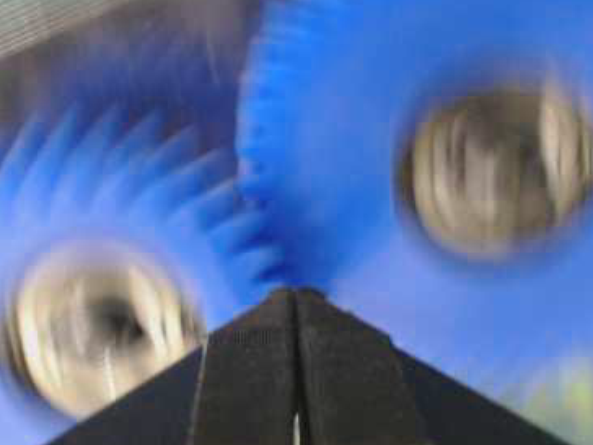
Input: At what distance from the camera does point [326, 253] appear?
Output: Its depth is about 172 millimetres.
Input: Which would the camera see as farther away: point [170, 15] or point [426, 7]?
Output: Point [170, 15] is the more distant one.
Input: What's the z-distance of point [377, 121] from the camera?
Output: Close to 165 millimetres.
